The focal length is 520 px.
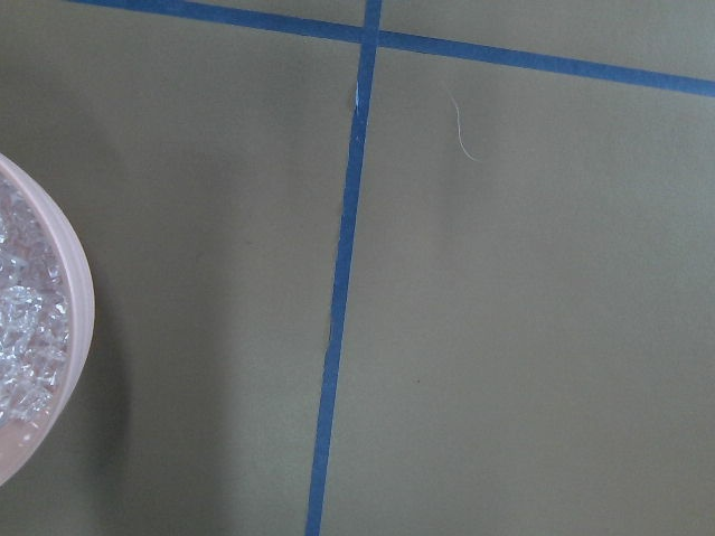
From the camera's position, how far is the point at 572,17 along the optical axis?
33.8cm

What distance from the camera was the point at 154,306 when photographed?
0.33 m

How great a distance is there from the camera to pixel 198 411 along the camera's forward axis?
343 mm

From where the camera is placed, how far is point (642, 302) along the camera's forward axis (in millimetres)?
363

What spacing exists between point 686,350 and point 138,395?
38.1cm

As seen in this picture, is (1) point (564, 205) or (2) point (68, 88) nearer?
(2) point (68, 88)

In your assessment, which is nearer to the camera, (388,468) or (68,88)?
(68,88)

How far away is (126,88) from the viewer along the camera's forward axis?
1.046 ft

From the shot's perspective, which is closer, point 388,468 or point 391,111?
point 391,111

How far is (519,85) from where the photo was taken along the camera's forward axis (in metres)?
0.34

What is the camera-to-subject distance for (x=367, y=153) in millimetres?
336

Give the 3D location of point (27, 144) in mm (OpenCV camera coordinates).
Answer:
(-203, -76, 317)

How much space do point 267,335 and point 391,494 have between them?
14.1cm

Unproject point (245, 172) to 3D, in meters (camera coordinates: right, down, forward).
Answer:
(-0.071, -0.061, 0.330)

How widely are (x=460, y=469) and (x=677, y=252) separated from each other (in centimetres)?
21.5

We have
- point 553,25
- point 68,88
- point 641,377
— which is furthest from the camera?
point 641,377

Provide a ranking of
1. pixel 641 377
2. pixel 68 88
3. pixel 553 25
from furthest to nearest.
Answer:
pixel 641 377 > pixel 553 25 > pixel 68 88

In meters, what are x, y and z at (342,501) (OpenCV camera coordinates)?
(-0.010, 0.161, 0.357)

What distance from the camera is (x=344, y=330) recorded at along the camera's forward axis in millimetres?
346

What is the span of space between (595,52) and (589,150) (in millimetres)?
64

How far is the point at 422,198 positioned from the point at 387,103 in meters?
0.07

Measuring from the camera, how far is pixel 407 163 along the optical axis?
1.112ft

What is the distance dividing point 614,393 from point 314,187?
256 mm
